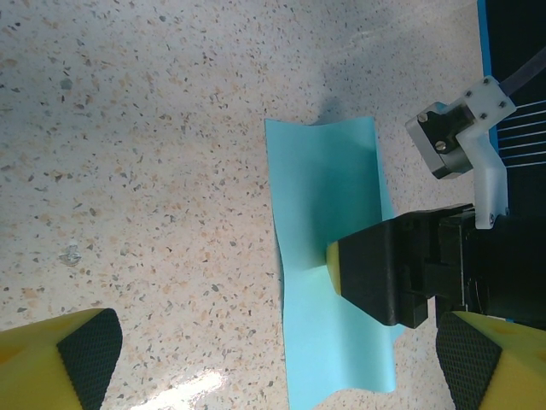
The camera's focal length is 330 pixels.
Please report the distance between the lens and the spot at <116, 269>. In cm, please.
14.7 cm
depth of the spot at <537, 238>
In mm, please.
156 mm
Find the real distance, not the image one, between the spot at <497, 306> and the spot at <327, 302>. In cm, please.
11.0 cm
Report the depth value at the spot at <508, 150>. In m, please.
0.627 m
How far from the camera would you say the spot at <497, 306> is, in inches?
6.5 in
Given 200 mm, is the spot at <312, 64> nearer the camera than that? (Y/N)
N
